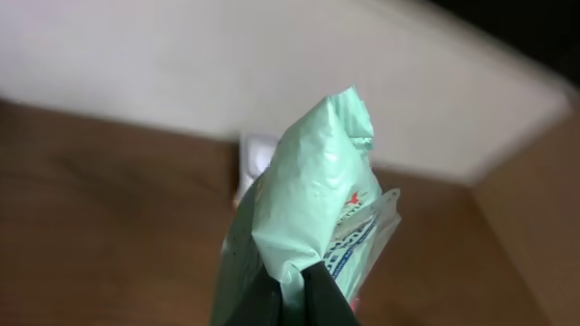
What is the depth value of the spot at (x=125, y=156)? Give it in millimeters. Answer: The depth is 541 mm.
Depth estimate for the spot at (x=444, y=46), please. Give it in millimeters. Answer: I'd say 606 mm.
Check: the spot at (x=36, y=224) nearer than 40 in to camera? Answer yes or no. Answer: yes
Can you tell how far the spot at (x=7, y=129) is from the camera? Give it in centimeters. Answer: Approximately 47.5 cm.
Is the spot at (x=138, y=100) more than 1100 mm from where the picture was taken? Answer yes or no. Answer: no
